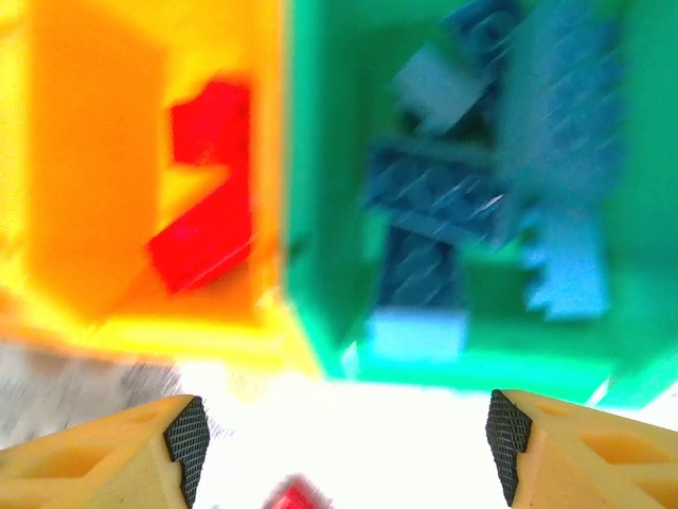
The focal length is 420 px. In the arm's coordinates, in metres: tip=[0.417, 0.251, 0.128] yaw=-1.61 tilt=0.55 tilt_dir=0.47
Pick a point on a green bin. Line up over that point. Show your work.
Green bin: pixel (319, 212)
Spot straight below the gripper: (389, 361)
Error right in the picture ~ -0.019 m
Error up in the picture ~ 0.051 m
Picture right, in the arm's axes = (cos(yaw), sin(yaw)) = (cos(-1.61), sin(-1.61)) = (-0.039, -0.999)
Picture up, in the arm's axes = (-sin(yaw), cos(yaw)) = (0.999, -0.039)
Move = error right * picture right + error up * picture up = -0.019 * (-0.039, -0.999) + 0.051 * (0.999, -0.039) = (0.052, 0.017) m
Goal = tip + move = (0.417, 0.251) + (0.052, 0.017) = (0.469, 0.268) m
Distance to move = sqrt(0.052**2 + 0.017**2) = 0.055 m
Lined up to begin with (within 0.02 m)? 0.055 >= 0.02, so no
